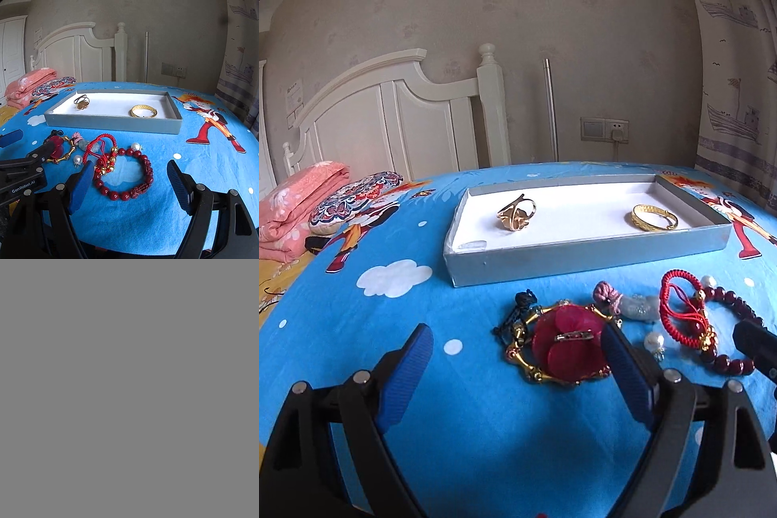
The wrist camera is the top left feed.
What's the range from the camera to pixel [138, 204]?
11.6 centimetres
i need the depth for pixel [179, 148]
19.0 centimetres
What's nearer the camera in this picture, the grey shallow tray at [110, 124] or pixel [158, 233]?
pixel [158, 233]
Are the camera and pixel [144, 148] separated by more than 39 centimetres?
no
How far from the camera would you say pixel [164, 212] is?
10.6 centimetres
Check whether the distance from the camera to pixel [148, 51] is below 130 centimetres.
yes
